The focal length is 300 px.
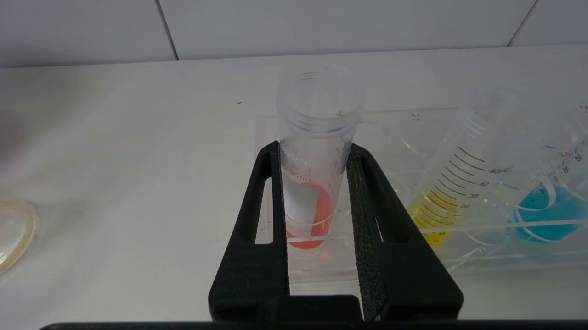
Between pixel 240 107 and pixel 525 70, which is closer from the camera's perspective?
pixel 240 107

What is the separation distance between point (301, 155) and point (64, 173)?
0.25 metres

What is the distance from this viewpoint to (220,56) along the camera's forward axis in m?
0.35

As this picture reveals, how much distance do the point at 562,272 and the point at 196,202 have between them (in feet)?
0.89

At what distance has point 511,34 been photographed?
363mm

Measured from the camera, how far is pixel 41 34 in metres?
0.31

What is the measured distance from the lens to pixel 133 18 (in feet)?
1.01

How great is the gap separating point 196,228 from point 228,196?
35mm

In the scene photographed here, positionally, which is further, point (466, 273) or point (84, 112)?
point (84, 112)

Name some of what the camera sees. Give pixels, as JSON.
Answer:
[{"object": "clear rack", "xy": [459, 263]}]

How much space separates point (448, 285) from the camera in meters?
0.07

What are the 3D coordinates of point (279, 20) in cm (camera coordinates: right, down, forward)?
(-1.2, -15.6, 32.4)

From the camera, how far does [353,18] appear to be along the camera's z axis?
0.33 meters

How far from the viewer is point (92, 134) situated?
0.917 ft

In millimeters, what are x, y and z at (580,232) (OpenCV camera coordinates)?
(219, 53, 222)

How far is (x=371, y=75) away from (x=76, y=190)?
0.31 m

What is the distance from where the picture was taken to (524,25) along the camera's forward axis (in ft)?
1.16

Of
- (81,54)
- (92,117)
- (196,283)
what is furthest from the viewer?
(81,54)
